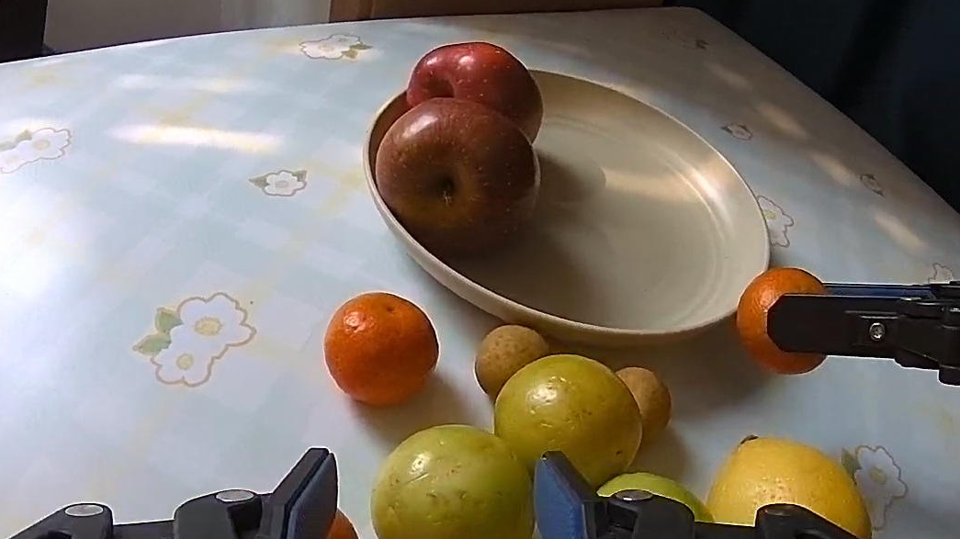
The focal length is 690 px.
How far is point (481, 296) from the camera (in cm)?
25.1
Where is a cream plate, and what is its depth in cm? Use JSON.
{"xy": [646, 242], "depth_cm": 32.2}
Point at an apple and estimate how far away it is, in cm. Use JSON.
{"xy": [478, 72], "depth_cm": 30.2}
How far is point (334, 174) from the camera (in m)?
0.327
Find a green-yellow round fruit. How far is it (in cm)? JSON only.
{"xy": [452, 495], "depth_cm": 17.9}
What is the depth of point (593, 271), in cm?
30.2
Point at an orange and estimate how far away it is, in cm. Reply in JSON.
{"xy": [380, 346], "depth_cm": 22.4}
